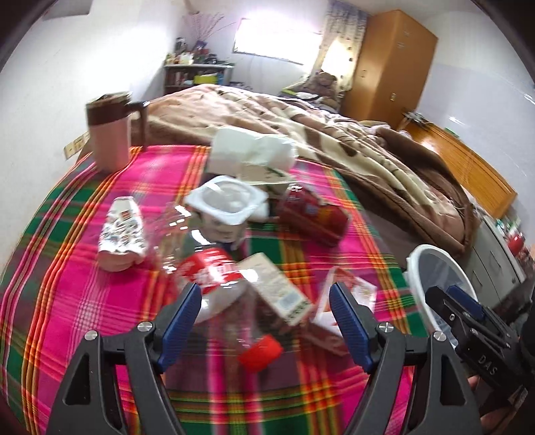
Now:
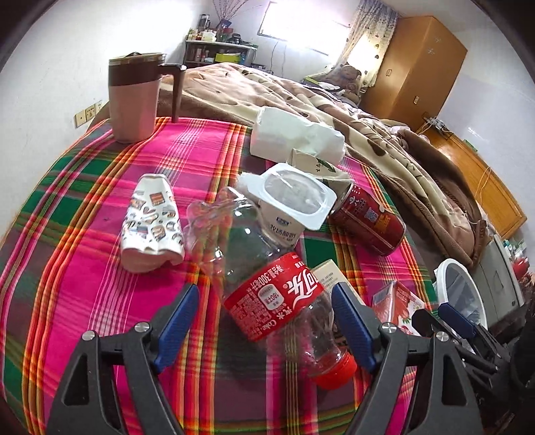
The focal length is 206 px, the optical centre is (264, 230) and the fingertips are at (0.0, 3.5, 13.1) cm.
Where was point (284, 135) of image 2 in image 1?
[236, 151]
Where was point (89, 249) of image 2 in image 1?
[78, 258]
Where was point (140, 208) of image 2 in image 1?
[113, 223]
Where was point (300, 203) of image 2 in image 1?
[228, 206]
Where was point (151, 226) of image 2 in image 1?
[121, 235]
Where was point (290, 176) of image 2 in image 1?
[227, 186]
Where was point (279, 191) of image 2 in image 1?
[213, 199]
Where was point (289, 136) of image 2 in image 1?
[240, 151]
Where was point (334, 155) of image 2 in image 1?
[283, 162]
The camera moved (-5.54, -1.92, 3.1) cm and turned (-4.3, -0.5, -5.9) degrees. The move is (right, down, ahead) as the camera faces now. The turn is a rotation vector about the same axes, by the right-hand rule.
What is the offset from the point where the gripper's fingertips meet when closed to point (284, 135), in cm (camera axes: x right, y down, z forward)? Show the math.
Match in image 1: (236, 151)
Lens distortion: too large to triangulate
Depth ≈ 25.6 cm
Right of the camera ≈ 2.7 cm
Down from the camera ≈ -12.8 cm
Offset = (right, down, depth) - fingertips = (2.7, -12.8, 25.6) - (0.0, 3.5, 13.1) = (2.7, -16.3, 12.5) cm
Between the fingers? no
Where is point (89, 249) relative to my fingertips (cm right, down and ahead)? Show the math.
Match in image 1: (78, 258)
Lens distortion: too large to triangulate
Depth ≈ 13.1 cm
Right of the camera ≈ -15.4 cm
Down from the camera ≈ 1.6 cm
Offset = (right, down, depth) - fingertips = (-15.4, 1.6, 13.1) - (0.0, 3.5, 13.1) = (-15.4, -1.9, 0.0) cm
Between the fingers? no
